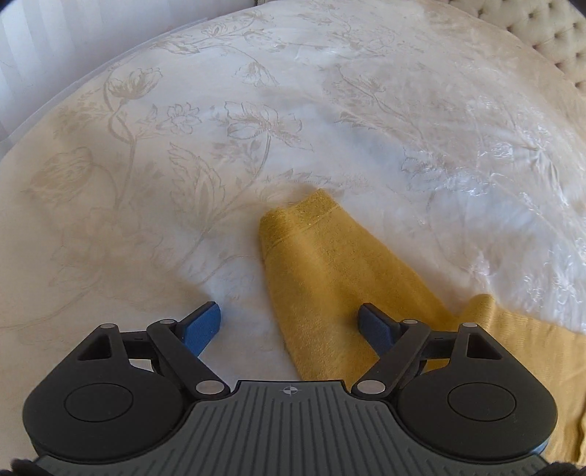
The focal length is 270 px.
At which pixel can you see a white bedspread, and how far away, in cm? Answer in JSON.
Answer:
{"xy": [182, 164], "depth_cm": 16.4}

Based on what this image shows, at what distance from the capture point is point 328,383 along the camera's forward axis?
0.063 m

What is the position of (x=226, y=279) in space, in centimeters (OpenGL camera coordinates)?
(-3.3, -1.8, -13.8)

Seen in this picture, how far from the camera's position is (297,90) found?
0.233m

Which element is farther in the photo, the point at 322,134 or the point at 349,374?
the point at 322,134

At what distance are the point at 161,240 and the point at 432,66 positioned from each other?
448 mm

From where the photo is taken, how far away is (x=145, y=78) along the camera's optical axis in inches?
7.34

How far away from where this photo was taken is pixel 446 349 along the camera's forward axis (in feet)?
0.263

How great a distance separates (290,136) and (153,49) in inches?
7.41

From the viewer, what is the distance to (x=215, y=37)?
0.796ft

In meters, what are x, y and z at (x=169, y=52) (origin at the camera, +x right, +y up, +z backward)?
(-0.124, 0.198, -0.209)

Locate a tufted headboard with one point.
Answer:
[541,33]

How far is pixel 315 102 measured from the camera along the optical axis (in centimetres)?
22.6

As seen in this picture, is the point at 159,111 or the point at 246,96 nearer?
the point at 159,111

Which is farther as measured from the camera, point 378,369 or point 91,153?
point 91,153

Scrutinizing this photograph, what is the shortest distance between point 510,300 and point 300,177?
177 mm

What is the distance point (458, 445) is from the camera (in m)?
0.036

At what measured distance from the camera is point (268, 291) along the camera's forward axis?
140mm

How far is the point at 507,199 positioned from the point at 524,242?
0.149ft
